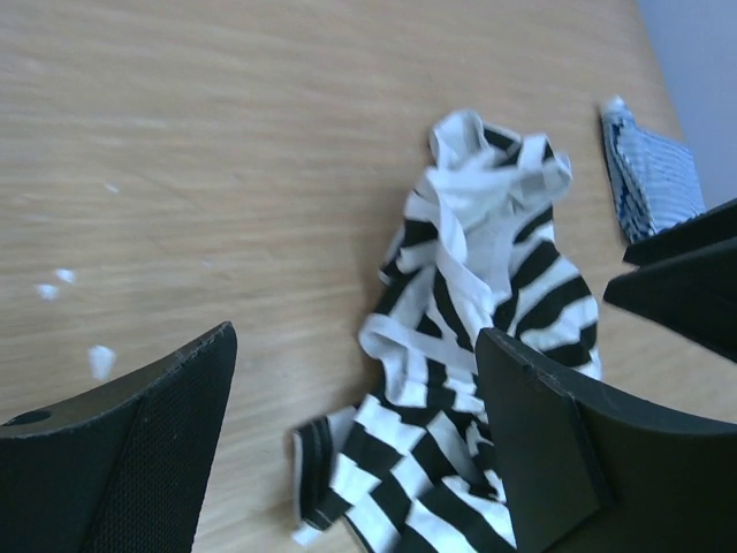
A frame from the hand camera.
Compared with the striped cloth located at 400,463, is the small white scrap located at 100,356 on the right or the left in the picture? Left.
To bring the striped cloth located at 400,463 over to the small white scrap located at 100,356, does the robot need to move it down or up in the image? Up.
